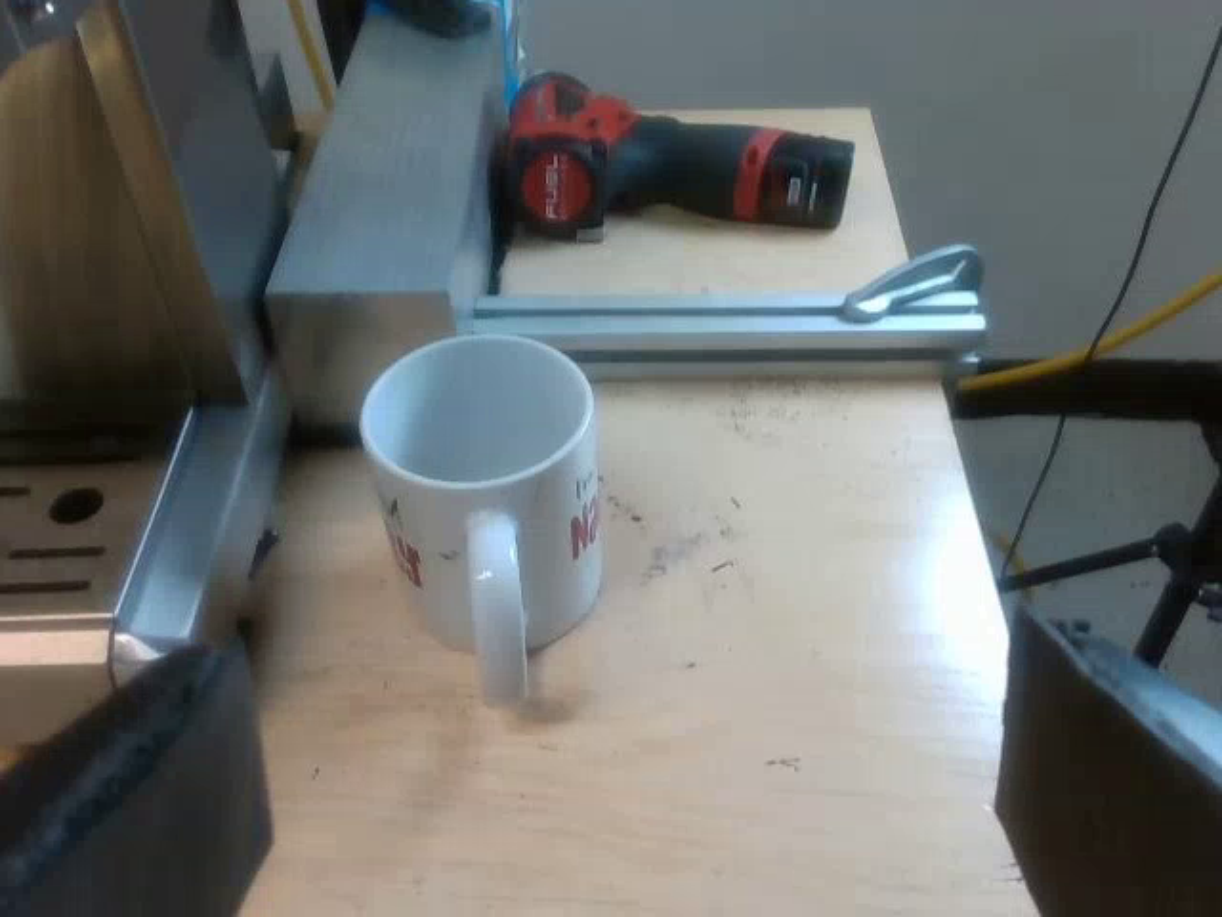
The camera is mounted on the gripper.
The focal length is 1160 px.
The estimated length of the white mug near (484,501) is 12.5 centimeters.
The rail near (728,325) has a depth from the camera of 55.7 centimeters.
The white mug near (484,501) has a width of 7.8 centimeters.
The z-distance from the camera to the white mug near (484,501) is 38.7 centimeters.
